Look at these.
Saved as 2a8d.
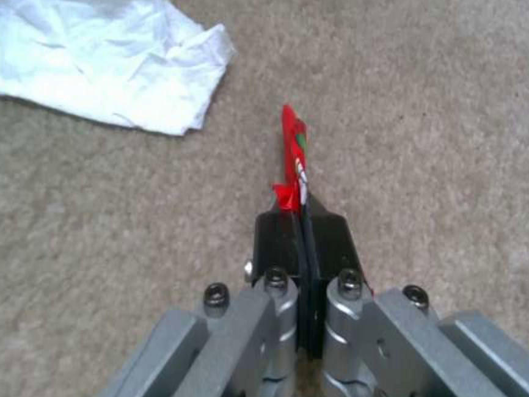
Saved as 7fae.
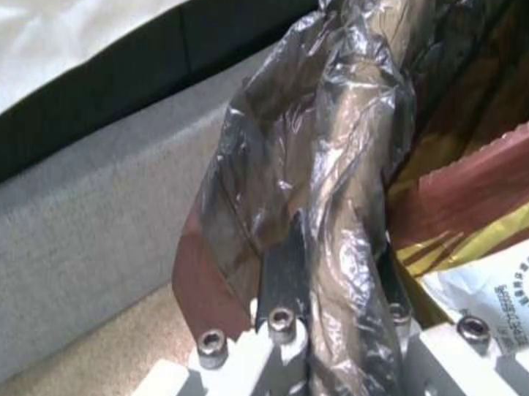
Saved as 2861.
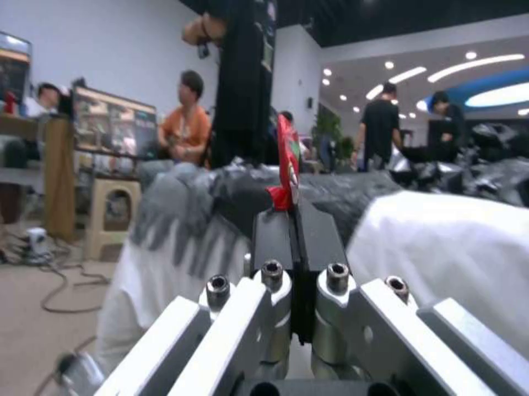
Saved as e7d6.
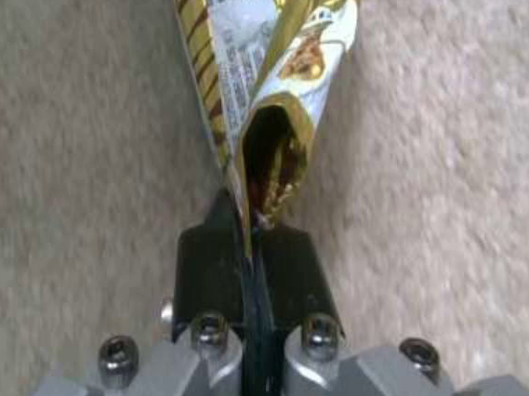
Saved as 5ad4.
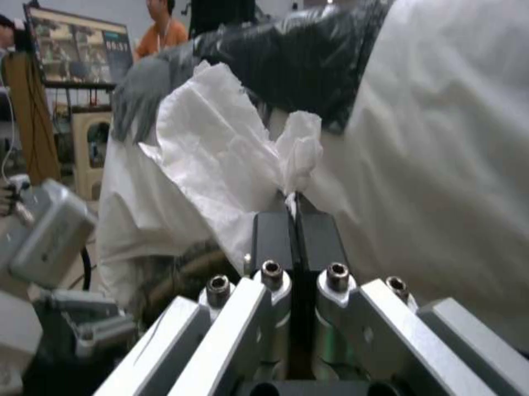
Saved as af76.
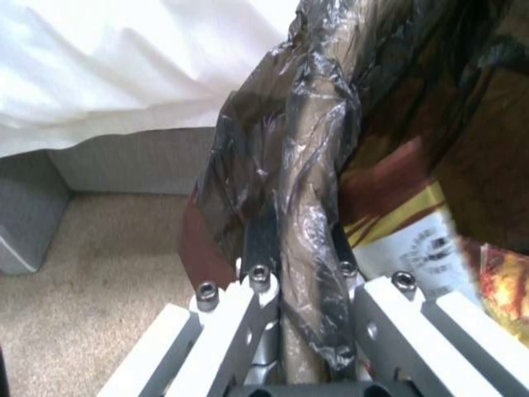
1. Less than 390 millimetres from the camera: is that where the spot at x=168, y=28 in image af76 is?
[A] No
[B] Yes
[B] Yes
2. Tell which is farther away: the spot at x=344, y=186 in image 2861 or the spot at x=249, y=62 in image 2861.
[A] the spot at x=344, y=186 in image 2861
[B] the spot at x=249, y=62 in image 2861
[B] the spot at x=249, y=62 in image 2861
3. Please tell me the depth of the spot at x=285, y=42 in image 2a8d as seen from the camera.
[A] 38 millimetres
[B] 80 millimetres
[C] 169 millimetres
[C] 169 millimetres
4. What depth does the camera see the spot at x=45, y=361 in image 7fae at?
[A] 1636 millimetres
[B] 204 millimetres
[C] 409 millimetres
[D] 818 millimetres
[C] 409 millimetres
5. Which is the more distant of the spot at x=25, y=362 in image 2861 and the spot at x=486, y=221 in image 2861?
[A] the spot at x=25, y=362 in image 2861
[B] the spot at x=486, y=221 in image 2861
[A] the spot at x=25, y=362 in image 2861
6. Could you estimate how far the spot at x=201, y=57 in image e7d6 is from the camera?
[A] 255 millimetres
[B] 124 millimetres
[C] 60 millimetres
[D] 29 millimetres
[B] 124 millimetres
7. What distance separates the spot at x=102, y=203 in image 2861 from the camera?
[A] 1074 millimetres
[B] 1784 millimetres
[B] 1784 millimetres
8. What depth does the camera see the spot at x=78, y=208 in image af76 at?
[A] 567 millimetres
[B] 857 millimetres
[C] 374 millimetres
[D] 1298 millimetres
[A] 567 millimetres
